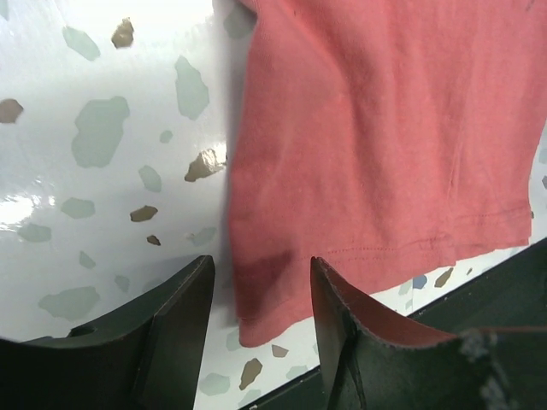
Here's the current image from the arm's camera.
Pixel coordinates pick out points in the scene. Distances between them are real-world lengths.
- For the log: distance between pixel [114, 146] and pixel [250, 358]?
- 12.8 cm
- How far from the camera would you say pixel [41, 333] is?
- 12.8 cm
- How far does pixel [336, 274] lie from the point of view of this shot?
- 11.8 cm
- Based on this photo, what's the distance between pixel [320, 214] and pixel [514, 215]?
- 16.4 cm
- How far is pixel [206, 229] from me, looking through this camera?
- 14.6 cm
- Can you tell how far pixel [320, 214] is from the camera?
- 17.2 cm
